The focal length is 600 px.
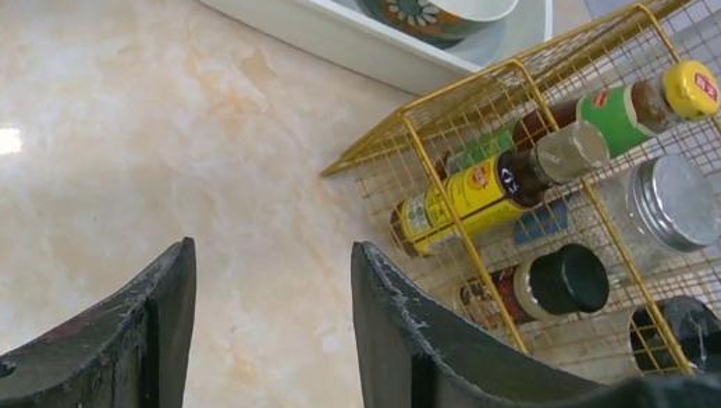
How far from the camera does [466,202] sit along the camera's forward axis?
37.8 centimetres

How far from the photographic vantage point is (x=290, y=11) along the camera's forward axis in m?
0.437

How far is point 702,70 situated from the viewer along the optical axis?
33.9 cm

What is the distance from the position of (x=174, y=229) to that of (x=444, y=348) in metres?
0.337

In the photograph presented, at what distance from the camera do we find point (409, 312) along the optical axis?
100 mm

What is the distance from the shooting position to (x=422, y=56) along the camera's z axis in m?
0.463

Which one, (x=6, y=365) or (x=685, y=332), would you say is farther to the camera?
(x=685, y=332)

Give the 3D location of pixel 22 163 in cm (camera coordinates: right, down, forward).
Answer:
(-21.3, -2.5, 35.6)

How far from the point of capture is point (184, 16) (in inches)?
17.78

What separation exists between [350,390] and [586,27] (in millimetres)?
282

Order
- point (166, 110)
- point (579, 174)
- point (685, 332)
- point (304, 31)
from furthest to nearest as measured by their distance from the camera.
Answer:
point (304, 31), point (166, 110), point (685, 332), point (579, 174)

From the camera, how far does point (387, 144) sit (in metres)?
0.458

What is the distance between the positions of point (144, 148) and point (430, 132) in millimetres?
218

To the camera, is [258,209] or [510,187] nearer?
[510,187]

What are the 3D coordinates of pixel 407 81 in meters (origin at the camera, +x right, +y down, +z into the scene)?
(0.038, -0.104, 0.511)

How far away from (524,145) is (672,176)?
8.3 centimetres

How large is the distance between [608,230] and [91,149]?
0.327m

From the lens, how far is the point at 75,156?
374 mm

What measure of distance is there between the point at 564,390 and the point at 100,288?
0.343 metres

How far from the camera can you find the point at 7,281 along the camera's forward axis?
13.03 inches

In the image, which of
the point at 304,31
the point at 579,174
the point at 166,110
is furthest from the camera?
the point at 304,31

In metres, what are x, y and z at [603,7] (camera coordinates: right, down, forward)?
(0.296, -0.243, 0.764)

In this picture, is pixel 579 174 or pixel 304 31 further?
pixel 304 31
